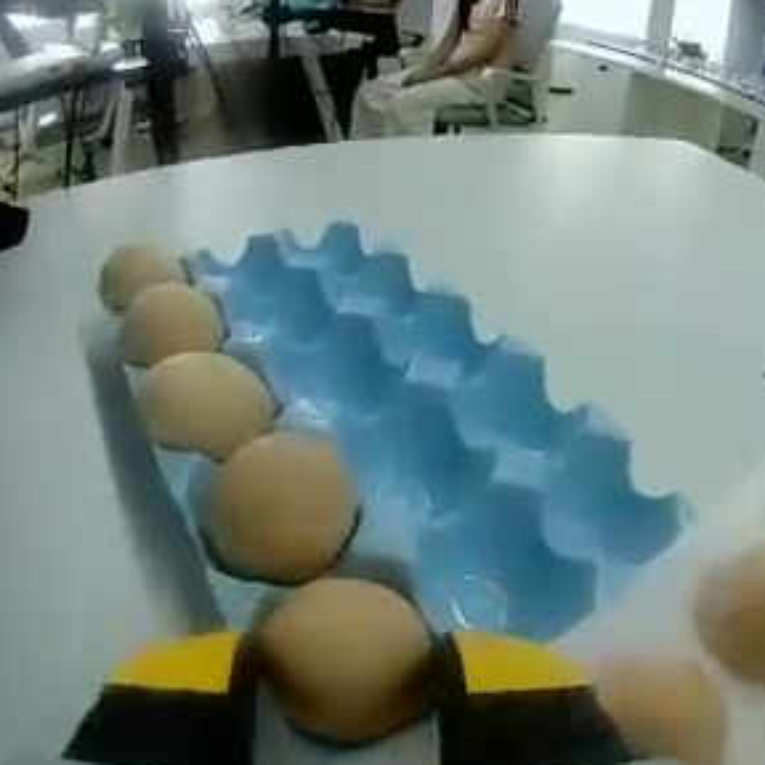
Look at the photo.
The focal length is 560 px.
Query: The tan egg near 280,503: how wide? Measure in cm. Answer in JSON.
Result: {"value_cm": 3.7}
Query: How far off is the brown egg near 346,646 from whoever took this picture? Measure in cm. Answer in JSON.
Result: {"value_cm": 10.5}
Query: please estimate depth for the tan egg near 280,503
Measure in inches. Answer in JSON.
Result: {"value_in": 5.3}
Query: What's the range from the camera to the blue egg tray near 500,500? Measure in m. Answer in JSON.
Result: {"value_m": 0.157}
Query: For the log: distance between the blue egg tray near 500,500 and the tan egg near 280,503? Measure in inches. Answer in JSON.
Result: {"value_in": 2.6}
